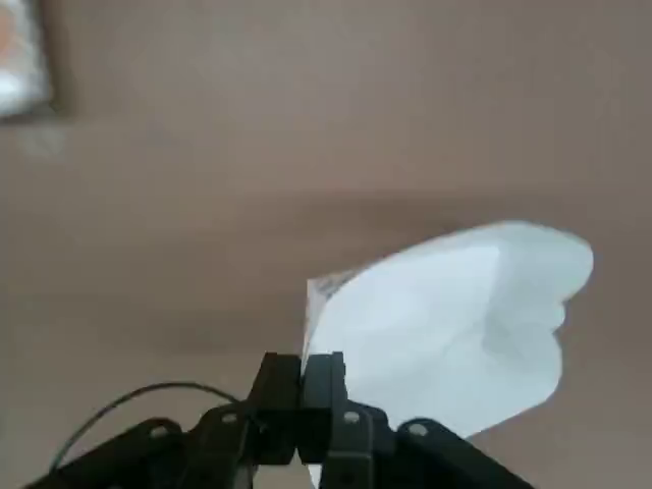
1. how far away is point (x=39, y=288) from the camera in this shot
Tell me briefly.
Around 36.3 centimeters.
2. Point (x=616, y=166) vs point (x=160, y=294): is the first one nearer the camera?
yes
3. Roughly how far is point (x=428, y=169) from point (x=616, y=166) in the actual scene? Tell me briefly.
~14.8 centimeters
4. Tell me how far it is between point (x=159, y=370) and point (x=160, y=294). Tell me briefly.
Around 8.4 centimeters.
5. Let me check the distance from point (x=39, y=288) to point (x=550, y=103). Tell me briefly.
46.6 centimeters
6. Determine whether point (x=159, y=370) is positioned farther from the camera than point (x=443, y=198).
yes
